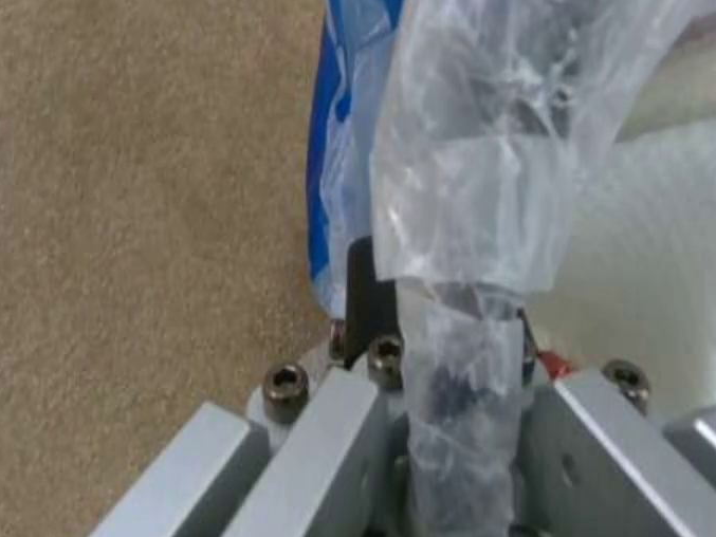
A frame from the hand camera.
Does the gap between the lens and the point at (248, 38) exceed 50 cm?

nope

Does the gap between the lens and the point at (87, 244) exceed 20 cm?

yep

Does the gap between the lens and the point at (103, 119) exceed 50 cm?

nope

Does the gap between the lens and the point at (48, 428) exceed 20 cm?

yep

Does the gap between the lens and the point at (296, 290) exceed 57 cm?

nope

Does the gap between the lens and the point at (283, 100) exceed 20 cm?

yep

